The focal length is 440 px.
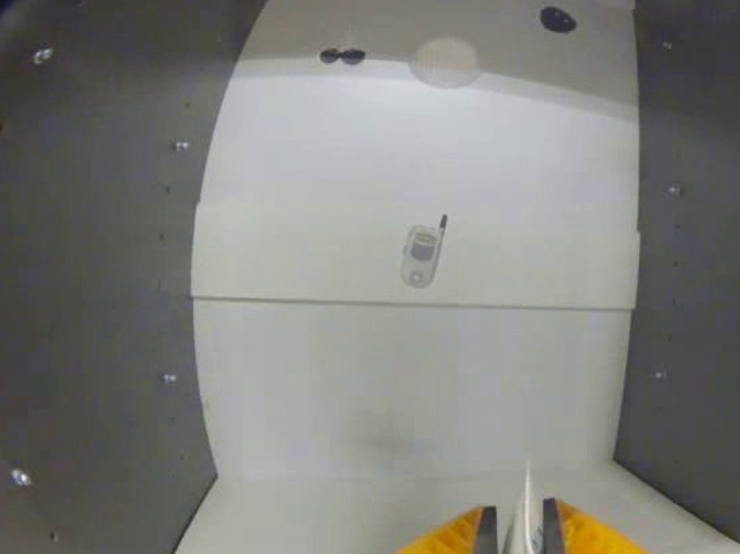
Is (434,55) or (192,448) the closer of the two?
(192,448)

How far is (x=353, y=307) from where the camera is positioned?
0.307 m

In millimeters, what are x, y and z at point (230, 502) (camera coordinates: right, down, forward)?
(-126, 188, 282)

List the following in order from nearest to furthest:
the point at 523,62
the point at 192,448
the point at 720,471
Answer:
1. the point at 720,471
2. the point at 192,448
3. the point at 523,62

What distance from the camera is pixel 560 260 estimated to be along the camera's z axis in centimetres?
30.6

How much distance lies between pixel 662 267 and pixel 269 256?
0.298m

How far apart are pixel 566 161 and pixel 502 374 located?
0.203 m

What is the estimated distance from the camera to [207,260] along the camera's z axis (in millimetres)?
309

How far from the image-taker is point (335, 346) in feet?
1.010

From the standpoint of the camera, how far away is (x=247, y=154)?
0.313 metres

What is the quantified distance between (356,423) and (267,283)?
133mm

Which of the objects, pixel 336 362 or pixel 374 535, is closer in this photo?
pixel 374 535

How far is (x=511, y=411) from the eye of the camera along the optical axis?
0.310 metres

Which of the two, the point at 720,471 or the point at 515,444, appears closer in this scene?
the point at 720,471

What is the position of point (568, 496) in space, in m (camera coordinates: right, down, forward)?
(0.142, 0.198, 0.268)

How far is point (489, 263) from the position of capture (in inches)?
12.09

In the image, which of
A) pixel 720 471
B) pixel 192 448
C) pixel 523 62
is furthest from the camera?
pixel 523 62

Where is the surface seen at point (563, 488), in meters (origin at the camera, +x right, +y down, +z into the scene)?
(0.144, 0.197, 0.281)

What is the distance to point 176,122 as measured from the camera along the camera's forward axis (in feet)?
0.805

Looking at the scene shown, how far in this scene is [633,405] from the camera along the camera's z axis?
11.52 inches

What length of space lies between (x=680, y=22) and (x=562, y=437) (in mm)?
438

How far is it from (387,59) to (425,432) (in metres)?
0.342

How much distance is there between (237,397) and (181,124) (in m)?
0.223
